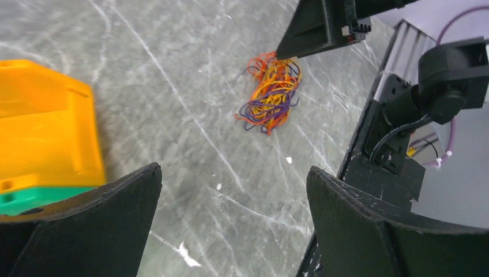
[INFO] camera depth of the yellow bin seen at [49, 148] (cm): 27.0
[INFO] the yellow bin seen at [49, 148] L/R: left
